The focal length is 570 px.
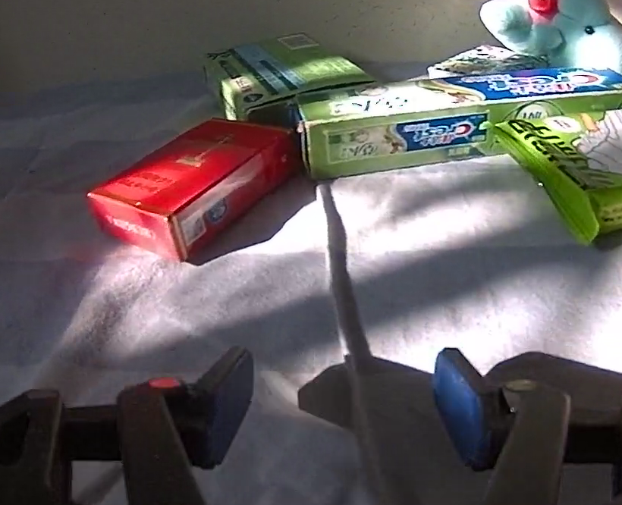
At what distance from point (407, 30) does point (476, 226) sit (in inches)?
8.98

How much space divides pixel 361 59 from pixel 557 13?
15.5 cm

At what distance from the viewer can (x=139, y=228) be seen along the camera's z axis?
0.762ft

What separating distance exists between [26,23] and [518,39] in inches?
14.92

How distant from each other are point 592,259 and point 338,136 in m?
0.127

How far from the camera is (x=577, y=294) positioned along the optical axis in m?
0.194

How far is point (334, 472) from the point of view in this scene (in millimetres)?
151

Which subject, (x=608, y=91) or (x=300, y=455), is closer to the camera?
(x=300, y=455)

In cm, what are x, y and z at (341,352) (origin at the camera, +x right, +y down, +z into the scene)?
(1.0, 3.3, 18.6)

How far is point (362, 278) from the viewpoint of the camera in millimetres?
214

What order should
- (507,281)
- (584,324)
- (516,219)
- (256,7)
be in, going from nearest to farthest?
(584,324)
(507,281)
(516,219)
(256,7)

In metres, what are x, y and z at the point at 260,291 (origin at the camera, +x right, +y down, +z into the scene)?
(-0.019, 0.015, 0.214)

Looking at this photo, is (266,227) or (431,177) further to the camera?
(431,177)

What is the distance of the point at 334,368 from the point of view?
0.181 meters

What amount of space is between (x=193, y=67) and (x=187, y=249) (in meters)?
0.245

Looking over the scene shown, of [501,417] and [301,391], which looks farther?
[301,391]

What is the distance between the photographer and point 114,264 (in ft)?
0.772

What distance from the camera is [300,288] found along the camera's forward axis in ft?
0.700

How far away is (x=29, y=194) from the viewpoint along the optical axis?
29.1cm

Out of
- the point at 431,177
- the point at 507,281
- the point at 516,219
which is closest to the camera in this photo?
the point at 507,281

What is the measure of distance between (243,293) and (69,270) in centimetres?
8.5

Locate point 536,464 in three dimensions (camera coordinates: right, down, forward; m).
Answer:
(0.032, 0.031, 0.074)

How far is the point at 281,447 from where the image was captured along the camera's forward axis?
0.160 metres
